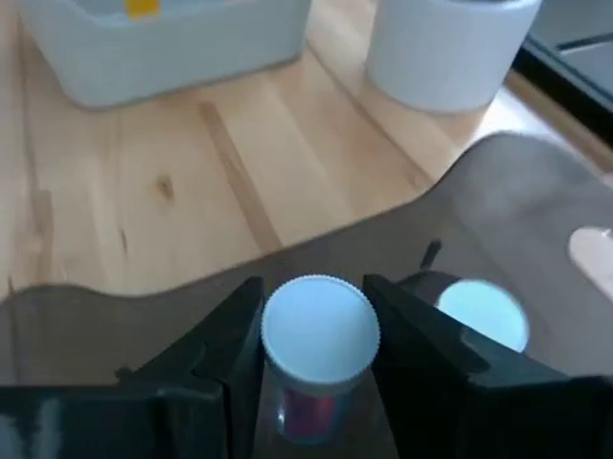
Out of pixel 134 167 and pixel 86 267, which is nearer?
pixel 86 267

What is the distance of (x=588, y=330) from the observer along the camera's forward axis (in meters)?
0.193

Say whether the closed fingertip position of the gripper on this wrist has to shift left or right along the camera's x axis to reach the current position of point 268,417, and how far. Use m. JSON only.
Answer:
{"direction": "left", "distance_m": 0.019}

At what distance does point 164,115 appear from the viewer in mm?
268

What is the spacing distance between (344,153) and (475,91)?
0.330ft

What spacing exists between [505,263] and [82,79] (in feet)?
0.843

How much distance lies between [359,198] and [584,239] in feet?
0.389

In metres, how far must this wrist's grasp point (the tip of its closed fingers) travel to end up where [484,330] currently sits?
0.049

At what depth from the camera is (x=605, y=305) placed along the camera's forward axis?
0.667ft

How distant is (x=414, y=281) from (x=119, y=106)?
21.8 cm

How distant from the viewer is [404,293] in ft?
0.309

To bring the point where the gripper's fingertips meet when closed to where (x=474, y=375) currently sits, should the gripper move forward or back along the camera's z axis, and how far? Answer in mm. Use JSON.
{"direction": "back", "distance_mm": 49}

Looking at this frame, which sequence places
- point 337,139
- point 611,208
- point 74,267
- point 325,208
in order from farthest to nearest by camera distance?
point 337,139
point 325,208
point 74,267
point 611,208

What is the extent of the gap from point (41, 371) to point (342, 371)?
14.7 centimetres

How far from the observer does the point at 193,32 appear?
25.4cm

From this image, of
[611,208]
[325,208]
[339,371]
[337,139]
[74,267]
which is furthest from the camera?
[337,139]

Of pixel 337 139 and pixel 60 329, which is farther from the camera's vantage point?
pixel 337 139

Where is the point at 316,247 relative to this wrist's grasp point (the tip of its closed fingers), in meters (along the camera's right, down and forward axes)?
(0.001, -0.008, 0.104)

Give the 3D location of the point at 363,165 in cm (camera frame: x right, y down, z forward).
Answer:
(3.4, -3.9, 25.3)

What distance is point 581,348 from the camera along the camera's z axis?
187 millimetres

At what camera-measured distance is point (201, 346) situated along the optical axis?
6.7cm

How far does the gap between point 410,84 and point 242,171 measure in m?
0.129

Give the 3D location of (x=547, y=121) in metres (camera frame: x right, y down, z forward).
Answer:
(0.163, -0.073, 0.290)

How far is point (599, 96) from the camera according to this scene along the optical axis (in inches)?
11.13

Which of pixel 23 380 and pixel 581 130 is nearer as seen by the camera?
pixel 23 380

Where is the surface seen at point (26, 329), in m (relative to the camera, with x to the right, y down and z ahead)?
(-0.124, 0.045, 0.176)

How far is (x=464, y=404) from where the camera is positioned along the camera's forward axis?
61 millimetres
